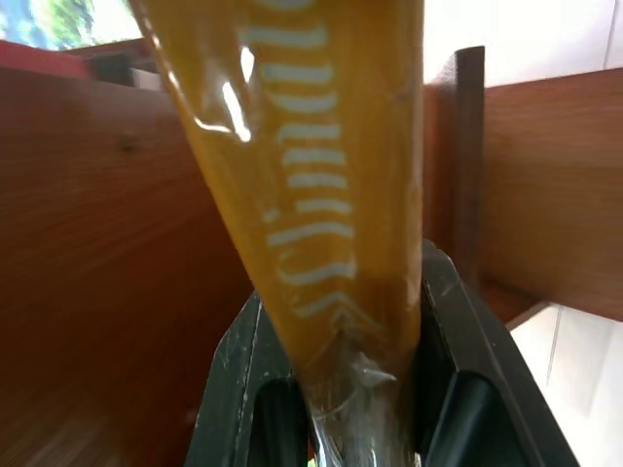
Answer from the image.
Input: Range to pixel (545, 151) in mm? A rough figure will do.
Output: 281 millimetres.
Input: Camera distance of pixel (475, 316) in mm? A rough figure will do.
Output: 64 millimetres.
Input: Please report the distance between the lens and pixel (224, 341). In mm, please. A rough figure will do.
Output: 68 millimetres.
